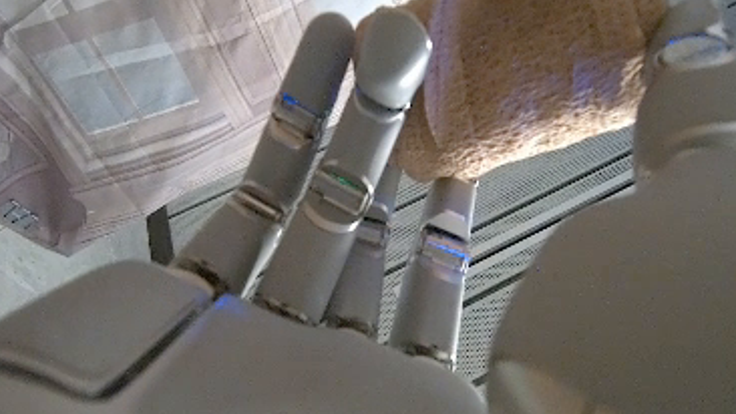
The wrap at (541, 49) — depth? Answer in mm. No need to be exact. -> 107
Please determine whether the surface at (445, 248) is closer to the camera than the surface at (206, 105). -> yes
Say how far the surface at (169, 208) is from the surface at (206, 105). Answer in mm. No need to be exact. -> 1244
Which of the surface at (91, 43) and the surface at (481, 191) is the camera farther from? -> surface at (481, 191)
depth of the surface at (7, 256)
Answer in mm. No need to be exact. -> 873
